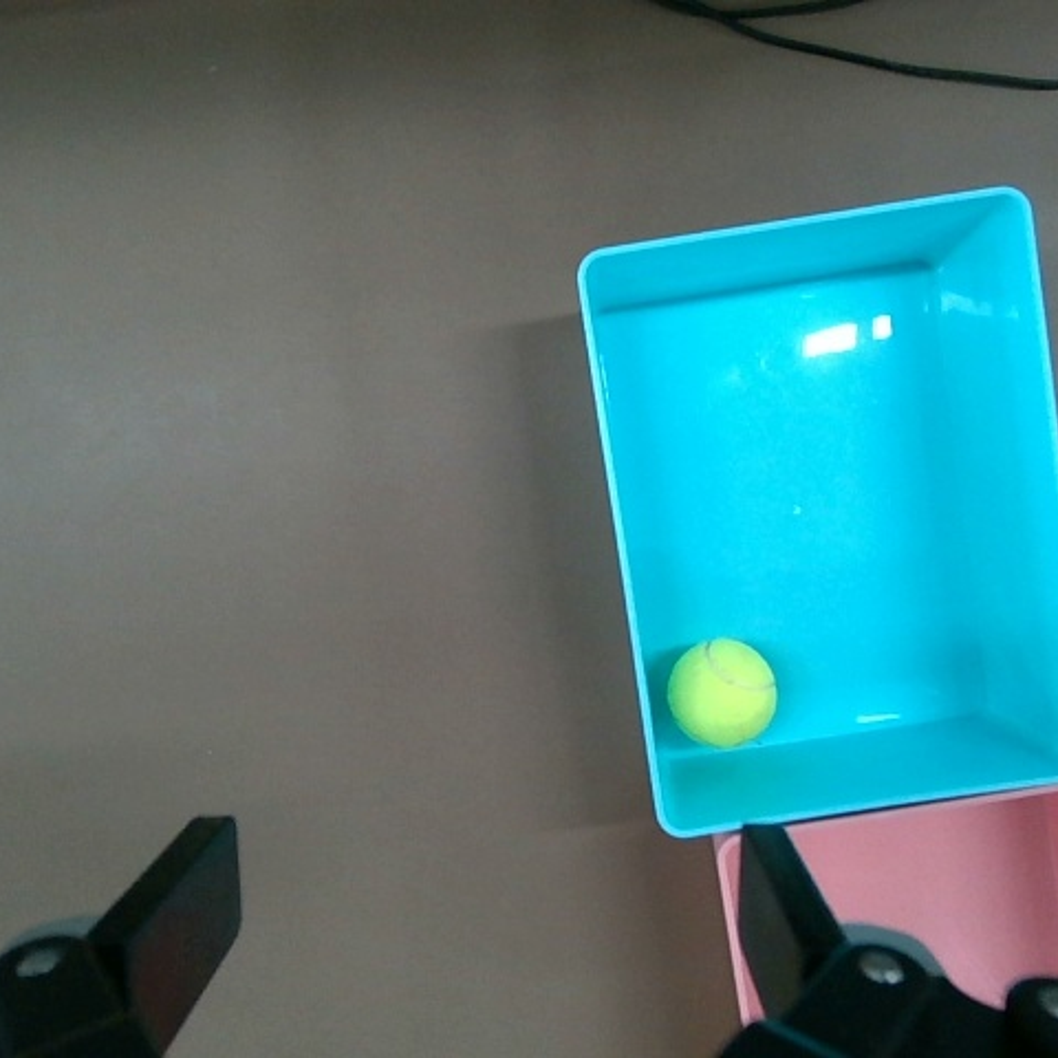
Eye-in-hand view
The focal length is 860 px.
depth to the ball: 20 inches
